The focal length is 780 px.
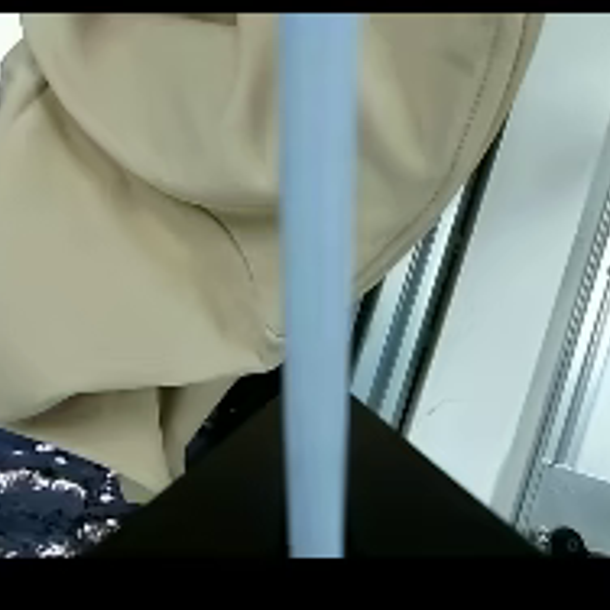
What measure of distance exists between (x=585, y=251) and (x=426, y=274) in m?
0.093

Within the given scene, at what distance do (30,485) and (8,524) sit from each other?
2.4 centimetres

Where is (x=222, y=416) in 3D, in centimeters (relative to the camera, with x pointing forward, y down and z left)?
(43.9, 6.3, 4.7)

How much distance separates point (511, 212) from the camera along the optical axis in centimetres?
45.6

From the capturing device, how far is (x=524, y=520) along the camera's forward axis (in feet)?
1.473

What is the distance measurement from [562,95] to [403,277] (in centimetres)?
14.3

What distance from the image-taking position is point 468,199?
458 mm

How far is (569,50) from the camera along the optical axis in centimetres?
46.1

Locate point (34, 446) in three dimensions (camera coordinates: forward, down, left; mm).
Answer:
(433, 79, 151)

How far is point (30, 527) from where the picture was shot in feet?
1.413

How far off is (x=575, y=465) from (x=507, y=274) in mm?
118

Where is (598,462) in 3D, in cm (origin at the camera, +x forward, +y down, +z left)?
(45.6, 9.2, -17.1)

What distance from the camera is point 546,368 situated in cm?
45.6

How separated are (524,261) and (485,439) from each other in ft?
0.349

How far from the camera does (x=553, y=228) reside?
0.458 meters

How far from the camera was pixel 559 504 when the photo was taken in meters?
0.447

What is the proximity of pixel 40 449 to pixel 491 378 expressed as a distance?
260mm

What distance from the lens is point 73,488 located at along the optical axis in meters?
0.433
